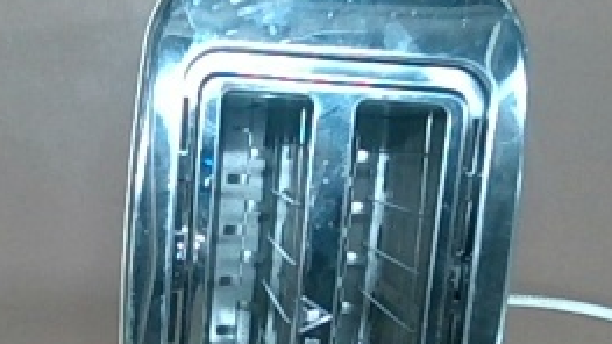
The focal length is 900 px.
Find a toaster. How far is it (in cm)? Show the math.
Position in the image: (319, 249)
Opposite edges: (124, 233), (508, 269)
Apparent size = sqrt((508 - 124)^2 + (269 - 233)^2) = 386 px
True size ≈ 15.4 cm
Depth = focal length * true size / apparent size = 900 * 15.4 / 386 = 35.9 cm
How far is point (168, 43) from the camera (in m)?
0.345
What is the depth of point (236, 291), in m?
0.382
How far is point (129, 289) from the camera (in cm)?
36.4
